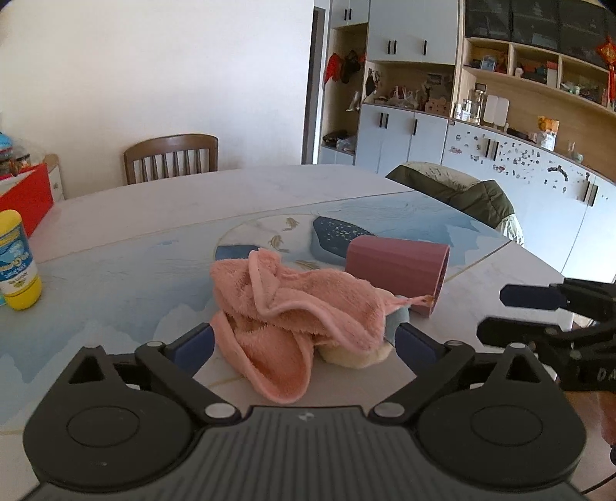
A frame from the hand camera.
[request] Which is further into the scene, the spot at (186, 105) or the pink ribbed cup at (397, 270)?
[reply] spot at (186, 105)
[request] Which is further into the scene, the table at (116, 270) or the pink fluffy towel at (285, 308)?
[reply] table
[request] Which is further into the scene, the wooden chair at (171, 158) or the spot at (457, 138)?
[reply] spot at (457, 138)
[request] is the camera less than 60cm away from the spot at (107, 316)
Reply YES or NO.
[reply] YES
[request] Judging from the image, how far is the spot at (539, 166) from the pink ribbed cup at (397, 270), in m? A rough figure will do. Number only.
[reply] 1.92
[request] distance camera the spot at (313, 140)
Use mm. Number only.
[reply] 3174
